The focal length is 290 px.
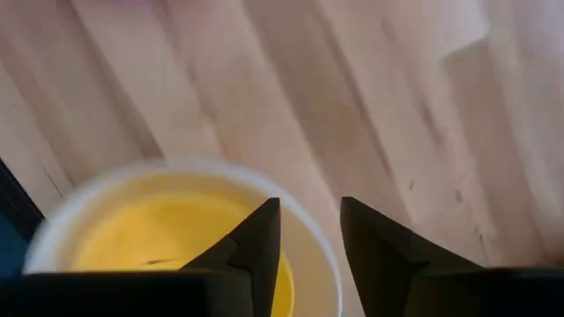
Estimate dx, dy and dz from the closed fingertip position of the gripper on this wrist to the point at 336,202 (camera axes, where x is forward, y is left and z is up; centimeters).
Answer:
(9.5, -2.4, -1.2)

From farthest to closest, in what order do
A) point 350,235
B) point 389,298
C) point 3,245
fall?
point 3,245 → point 350,235 → point 389,298

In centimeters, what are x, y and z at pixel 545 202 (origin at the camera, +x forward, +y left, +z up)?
(21.0, -19.0, -3.2)

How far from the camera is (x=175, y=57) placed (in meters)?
0.179

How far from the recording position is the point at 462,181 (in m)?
0.204

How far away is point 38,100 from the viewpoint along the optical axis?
0.181 m

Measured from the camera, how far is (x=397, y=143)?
0.196 meters

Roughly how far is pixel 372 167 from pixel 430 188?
0.046 meters

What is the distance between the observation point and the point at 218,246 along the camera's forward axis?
0.222ft

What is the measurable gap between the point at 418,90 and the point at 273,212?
14.8 centimetres

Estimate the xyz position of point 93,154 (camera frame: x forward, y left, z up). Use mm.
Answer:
(190, 129, 3)

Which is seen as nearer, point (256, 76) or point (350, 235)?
point (350, 235)

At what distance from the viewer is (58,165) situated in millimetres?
191

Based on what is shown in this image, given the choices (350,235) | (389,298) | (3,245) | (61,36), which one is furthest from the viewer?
(3,245)

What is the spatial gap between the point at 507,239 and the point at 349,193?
129 mm

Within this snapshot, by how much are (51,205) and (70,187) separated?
1.9 cm

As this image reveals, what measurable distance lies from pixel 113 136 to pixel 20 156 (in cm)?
6.3

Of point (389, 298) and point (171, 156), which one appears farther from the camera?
point (171, 156)

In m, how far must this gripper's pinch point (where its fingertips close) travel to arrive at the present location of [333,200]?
0.098

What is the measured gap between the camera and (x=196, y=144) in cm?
19.2

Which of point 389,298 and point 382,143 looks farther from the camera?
point 382,143

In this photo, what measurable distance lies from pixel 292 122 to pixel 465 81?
0.387 ft

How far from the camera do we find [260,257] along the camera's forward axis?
2.53 inches

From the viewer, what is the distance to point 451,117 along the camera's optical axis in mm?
194

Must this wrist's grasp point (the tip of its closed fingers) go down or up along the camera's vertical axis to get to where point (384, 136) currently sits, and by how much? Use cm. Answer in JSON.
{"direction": "up", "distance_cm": 3.4}

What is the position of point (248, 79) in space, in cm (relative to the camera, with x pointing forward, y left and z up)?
(18.4, 2.5, 5.1)

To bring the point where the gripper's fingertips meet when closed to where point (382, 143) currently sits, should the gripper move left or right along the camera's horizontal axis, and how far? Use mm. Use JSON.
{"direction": "right", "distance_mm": 55}
